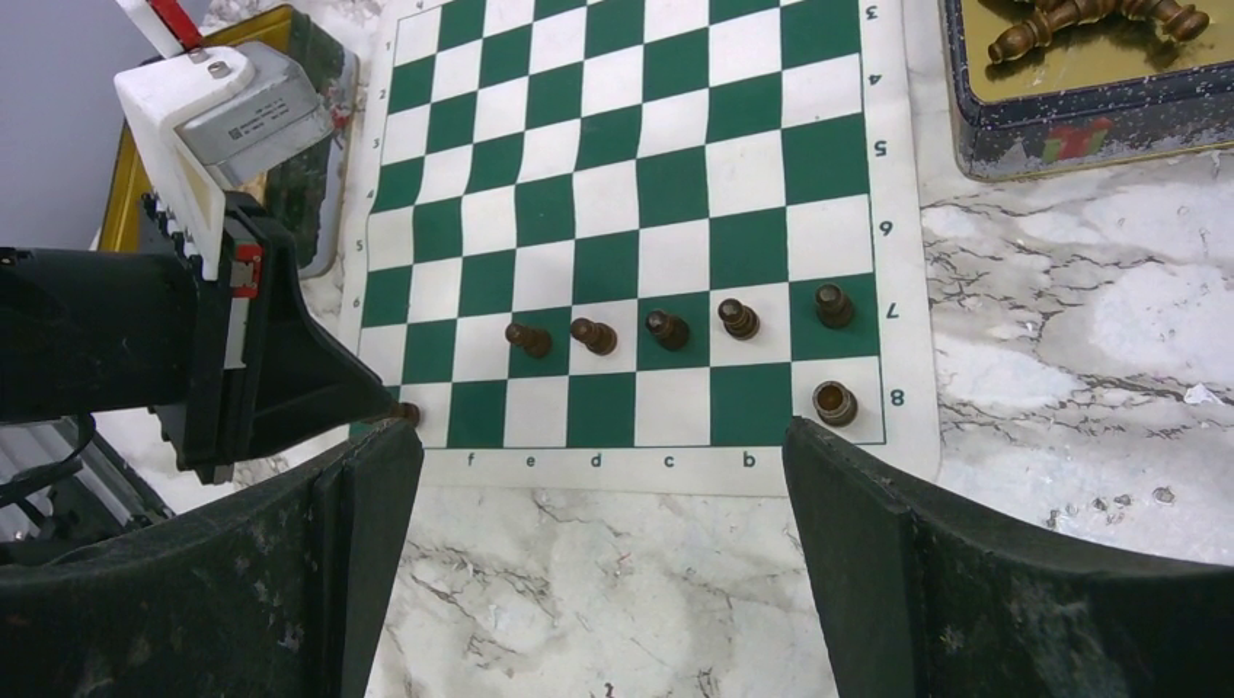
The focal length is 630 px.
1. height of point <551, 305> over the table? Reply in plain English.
Relative to the table, the height of point <551, 305> is 0.0 cm.
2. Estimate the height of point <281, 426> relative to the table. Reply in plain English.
Point <281, 426> is 9.0 cm above the table.
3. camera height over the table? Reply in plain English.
The lens's height over the table is 28.3 cm.
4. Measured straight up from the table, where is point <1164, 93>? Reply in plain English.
Point <1164, 93> is 4.7 cm above the table.
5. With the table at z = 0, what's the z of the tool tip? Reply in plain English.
The fingertips are 14.8 cm off the table.
